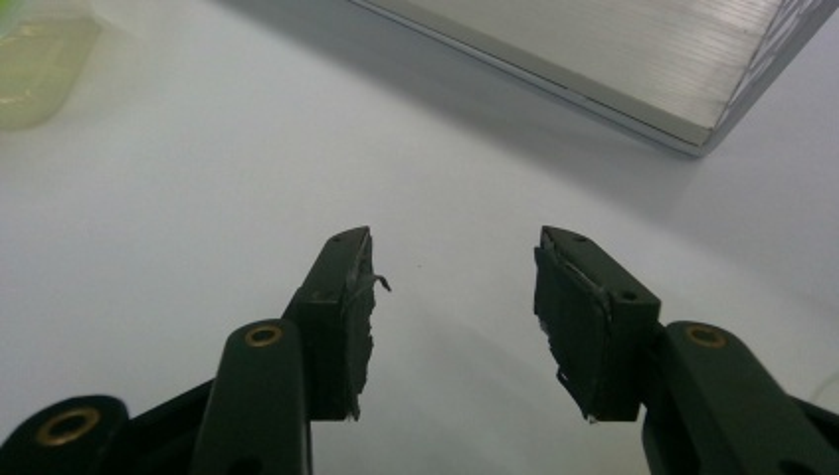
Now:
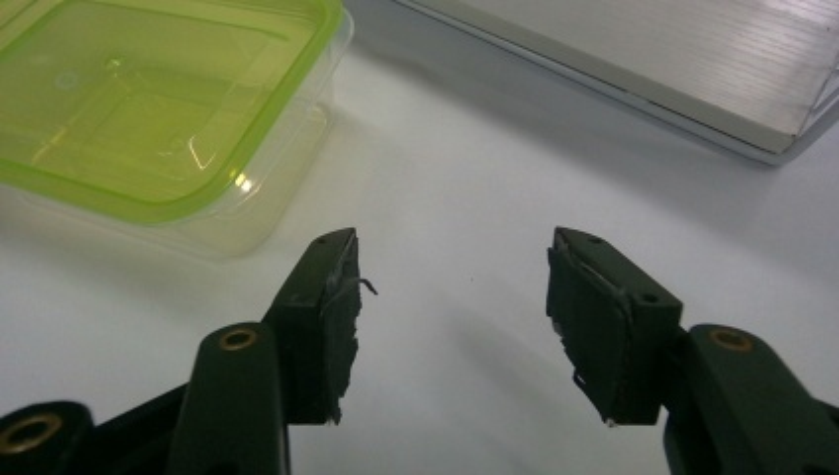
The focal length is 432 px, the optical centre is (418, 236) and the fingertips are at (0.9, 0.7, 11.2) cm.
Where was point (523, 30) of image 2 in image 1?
[470, 30]
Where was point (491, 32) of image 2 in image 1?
[438, 30]
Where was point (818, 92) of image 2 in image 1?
[733, 89]
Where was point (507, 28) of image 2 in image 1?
[455, 28]
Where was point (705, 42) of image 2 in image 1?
[637, 43]
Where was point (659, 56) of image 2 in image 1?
[596, 55]
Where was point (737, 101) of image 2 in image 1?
[662, 98]
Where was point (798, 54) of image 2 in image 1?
[718, 54]
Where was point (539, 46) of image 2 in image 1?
[485, 45]
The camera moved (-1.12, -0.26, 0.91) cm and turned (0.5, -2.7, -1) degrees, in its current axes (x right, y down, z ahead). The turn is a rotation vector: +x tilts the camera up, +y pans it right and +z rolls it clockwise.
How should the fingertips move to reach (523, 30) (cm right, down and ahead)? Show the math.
Match in image 1: (470, 30)
Lens distortion: small
Corrected for the turn = (470, 30) rotated by (-0.5, 2.7, 1) degrees = (494, 34)
Shift in x = 494 − 523 = -29 px
Pixels from centre = 494 − 418 = 76 px
Depth = (focal length × move right − pixels from centre × move ahead) ÷ shift = (432 × (-1.12) − 76 × 0.91) ÷ (-29) = (-483.84 − 69.16) ÷ (-29) = -553 ÷ (-29) = 19.1 cm
Right of the camera = (x − centre x) × depth ÷ focal length = (523 − 418) × 19.1 ÷ 432 = 4.6 cm
Down from the camera = (y − centre y) × depth ÷ focal length = (30 − 236) × 19.1 ÷ 432 = -9.1 cm
From the fingertips = (right, down, depth) − fingertips = (4.6, -9.1, 19.1) − (0.9, 0.7, 11.2) = (3.7, -9.8, 7.9) cm
Between the fingers? no
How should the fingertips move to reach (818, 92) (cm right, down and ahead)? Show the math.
Match in image 1: (733, 89)
Lens distortion: small
Corrected for the turn = (733, 89) rotated by (-0.5, 2.7, 1) degrees = (767, 94)
Shift in x = 767 − 818 = -51 px
Pixels from centre = 767 − 418 = 349 px
Depth = (focal length × move right − pixels from centre × move ahead) ÷ shift = (432 × (-1.12) − 349 × 0.91) ÷ (-51) = (-483.84 − 317.59) ÷ (-51) = -801.43 ÷ (-51) = 15.7 cm
Right of the camera ≈ 14.7 cm
Down from the camera ≈ -5.3 cm
From the fingertips = (right, down, depth) − fingertips = (14.7, -5.3, 15.7) − (0.9, 0.7, 11.2) = (13.8, -6.0, 4.5) cm
Between the fingers? no
